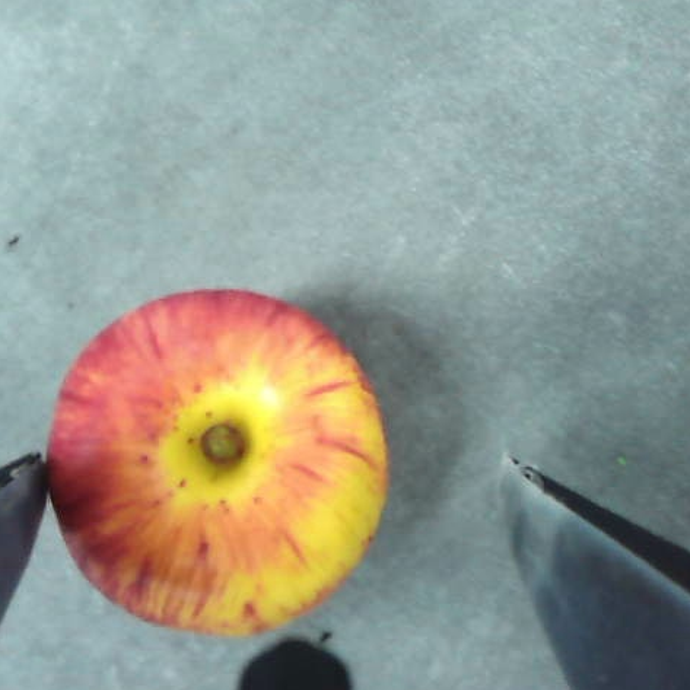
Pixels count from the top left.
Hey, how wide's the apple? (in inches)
2.4 in

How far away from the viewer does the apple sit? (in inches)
4.5 in

